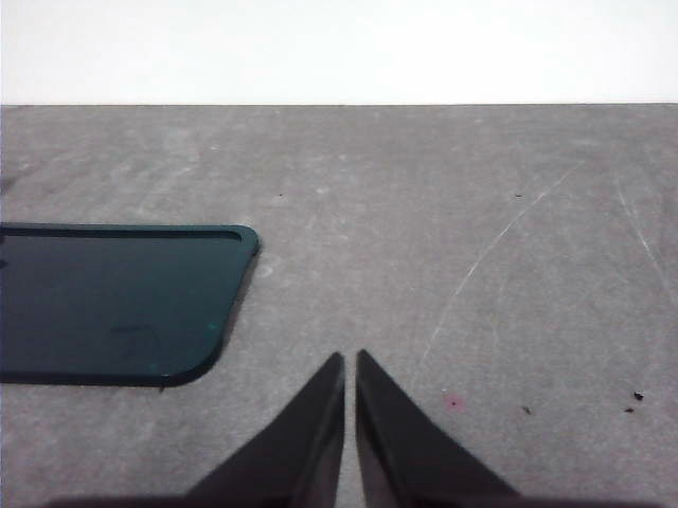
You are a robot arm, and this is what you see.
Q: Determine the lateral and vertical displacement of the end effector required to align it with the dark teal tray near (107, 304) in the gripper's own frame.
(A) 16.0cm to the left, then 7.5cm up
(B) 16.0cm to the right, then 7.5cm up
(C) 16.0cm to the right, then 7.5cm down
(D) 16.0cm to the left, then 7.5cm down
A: (D) 16.0cm to the left, then 7.5cm down
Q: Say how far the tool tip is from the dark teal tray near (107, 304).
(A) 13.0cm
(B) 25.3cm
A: (B) 25.3cm
